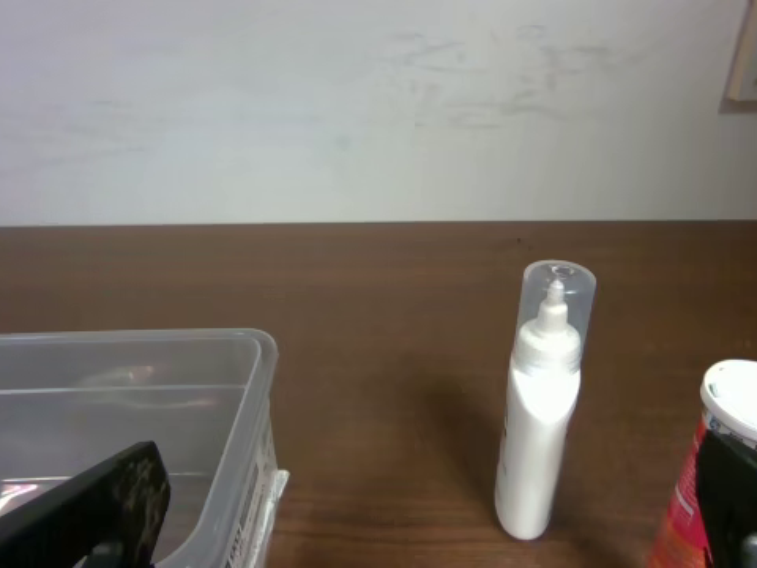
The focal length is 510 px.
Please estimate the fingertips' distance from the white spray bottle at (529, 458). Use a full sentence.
Distance from the claw tips to the white spray bottle is estimated at 151 millimeters.
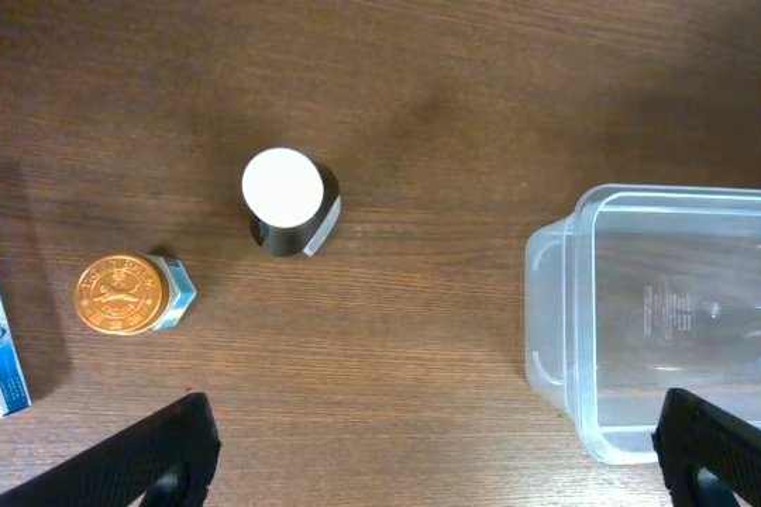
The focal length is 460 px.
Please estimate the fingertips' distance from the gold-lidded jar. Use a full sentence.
Distance from the claw tips to the gold-lidded jar is estimated at 195 millimeters.
